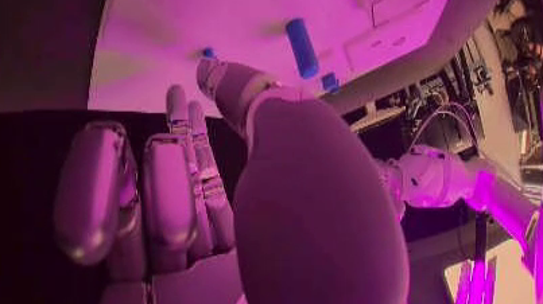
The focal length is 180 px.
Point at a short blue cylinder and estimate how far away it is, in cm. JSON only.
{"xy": [299, 39], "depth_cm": 13.3}
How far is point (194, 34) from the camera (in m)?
0.14
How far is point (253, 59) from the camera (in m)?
0.20
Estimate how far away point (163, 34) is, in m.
0.13
